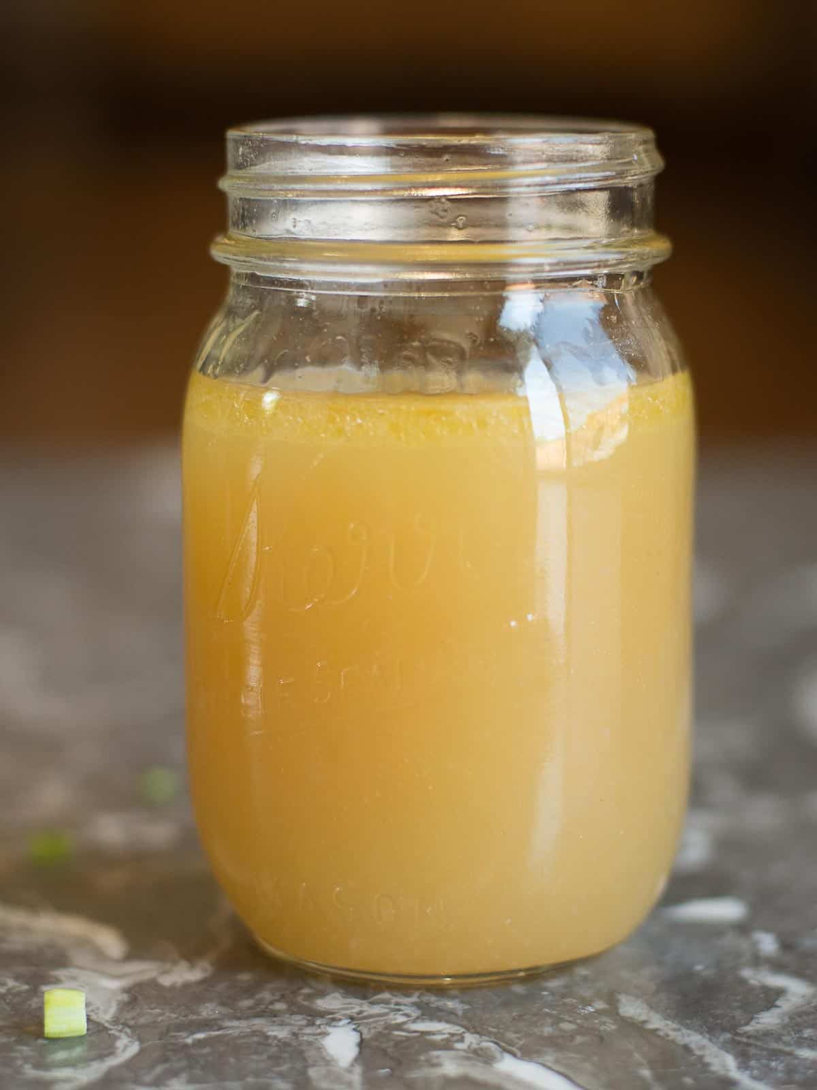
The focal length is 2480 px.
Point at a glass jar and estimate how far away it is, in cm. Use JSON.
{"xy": [439, 548], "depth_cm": 37.8}
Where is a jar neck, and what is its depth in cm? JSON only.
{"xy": [438, 199], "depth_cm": 37.7}
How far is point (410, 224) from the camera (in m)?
0.379
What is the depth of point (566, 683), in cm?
38.8
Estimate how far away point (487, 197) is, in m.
0.377
